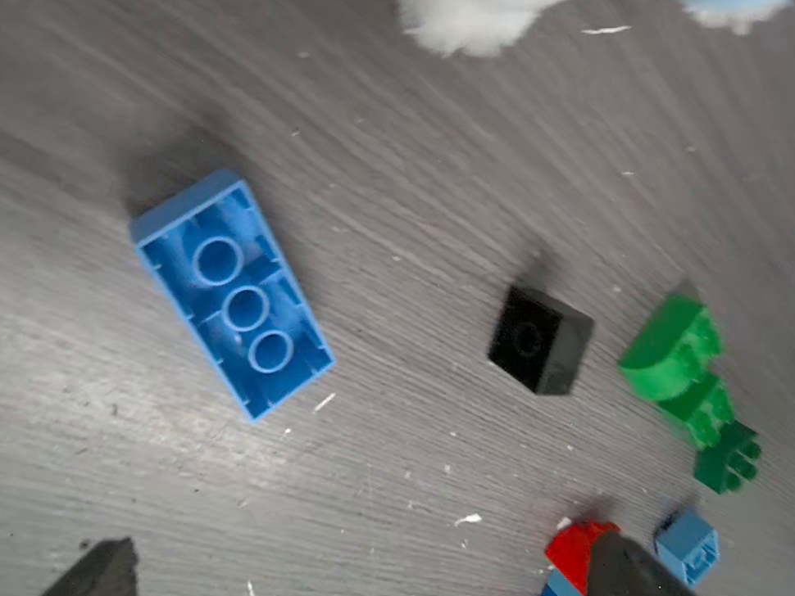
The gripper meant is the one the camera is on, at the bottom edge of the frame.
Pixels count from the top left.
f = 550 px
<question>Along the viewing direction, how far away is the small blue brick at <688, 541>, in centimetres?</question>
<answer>~34.8 centimeters</answer>
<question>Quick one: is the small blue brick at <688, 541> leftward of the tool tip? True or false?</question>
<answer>False</answer>
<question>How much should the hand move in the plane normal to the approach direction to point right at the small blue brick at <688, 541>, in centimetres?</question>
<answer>Right: 21.0 centimeters, then down: 21.6 centimeters</answer>
